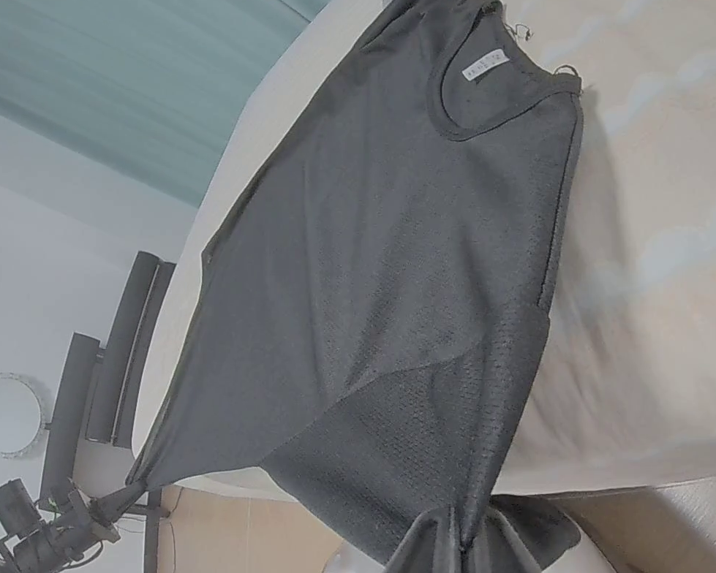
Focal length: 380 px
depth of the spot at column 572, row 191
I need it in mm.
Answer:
about 140 millimetres
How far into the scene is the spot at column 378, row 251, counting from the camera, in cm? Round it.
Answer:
about 23 centimetres
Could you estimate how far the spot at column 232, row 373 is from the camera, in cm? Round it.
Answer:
about 36 centimetres
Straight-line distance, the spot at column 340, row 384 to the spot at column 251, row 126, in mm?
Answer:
about 1041 millimetres
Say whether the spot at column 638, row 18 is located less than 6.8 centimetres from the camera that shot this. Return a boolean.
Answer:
false
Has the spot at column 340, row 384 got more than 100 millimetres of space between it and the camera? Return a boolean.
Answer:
true
